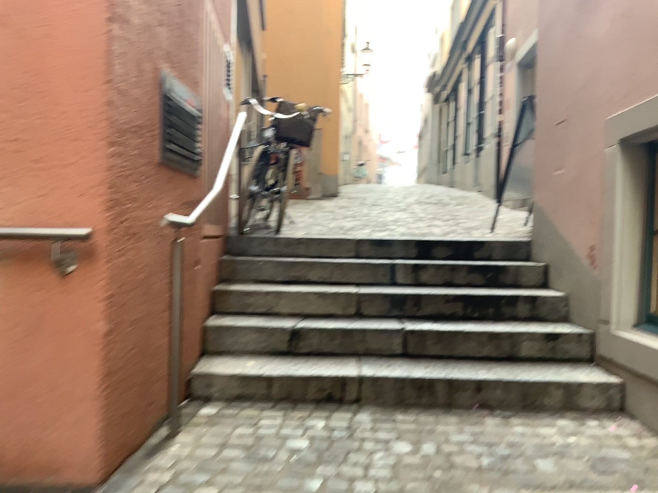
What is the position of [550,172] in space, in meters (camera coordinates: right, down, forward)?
(1.47, -0.48, 3.56)

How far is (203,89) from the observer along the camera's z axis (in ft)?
9.57

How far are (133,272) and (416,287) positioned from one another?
200 centimetres

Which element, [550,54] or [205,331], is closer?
[205,331]

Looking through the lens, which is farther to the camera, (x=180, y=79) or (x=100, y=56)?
(x=180, y=79)

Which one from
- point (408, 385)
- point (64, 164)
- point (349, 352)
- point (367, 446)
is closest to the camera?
point (64, 164)

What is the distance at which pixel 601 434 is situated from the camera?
231 cm

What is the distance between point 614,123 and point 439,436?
171cm

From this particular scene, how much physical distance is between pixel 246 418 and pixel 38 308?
3.32ft

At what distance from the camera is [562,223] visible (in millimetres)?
3320

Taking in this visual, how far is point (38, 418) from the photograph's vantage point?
1.79 metres

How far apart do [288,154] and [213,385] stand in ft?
7.99

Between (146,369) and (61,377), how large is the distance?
1.27 ft

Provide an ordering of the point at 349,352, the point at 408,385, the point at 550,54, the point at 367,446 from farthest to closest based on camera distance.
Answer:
the point at 550,54 > the point at 349,352 > the point at 408,385 > the point at 367,446

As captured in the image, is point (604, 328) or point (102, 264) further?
point (604, 328)

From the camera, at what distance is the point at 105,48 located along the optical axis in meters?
1.80

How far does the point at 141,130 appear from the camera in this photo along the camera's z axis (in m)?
2.06

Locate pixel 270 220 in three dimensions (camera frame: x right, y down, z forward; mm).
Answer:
(-437, -211, 4469)

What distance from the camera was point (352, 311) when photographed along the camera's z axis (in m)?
3.32

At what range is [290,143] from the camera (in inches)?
182

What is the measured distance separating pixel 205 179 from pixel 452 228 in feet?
7.76

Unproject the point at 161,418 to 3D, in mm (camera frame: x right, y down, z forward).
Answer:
(-668, 711, 2271)

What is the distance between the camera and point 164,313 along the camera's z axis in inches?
91.4
